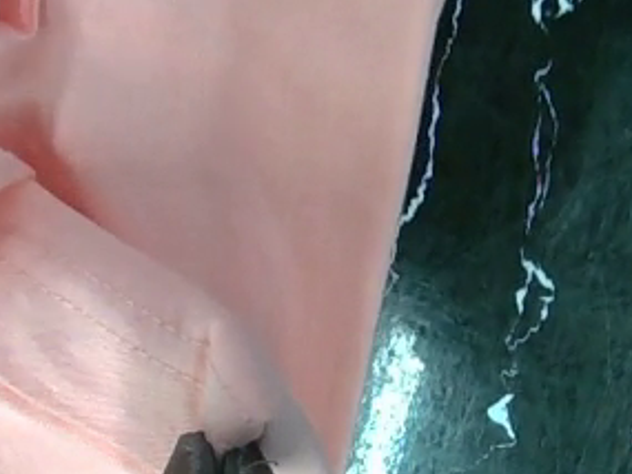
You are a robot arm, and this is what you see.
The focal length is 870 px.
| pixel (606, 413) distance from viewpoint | 21 centimeters |
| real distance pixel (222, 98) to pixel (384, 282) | 6 centimeters |
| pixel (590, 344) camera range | 21 centimeters |
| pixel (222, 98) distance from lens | 19 centimeters |
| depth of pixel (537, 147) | 20 centimeters |
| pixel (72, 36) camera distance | 18 centimeters |
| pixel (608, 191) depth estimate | 20 centimeters |
